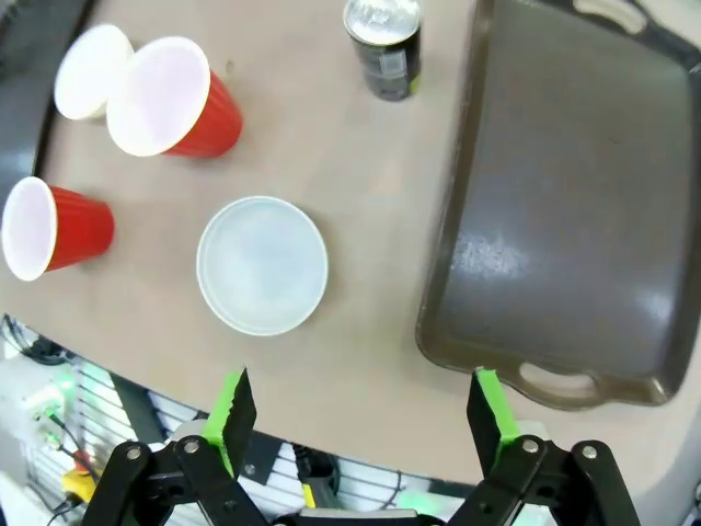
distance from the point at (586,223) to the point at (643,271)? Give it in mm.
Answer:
~80 mm
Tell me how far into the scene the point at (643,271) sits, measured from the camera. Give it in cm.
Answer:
~31.3 cm
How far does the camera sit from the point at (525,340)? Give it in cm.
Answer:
~33.3 cm
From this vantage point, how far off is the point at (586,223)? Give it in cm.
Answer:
~31.7 cm
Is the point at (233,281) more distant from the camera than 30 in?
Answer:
No
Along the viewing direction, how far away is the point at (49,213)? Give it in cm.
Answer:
~27.5 cm
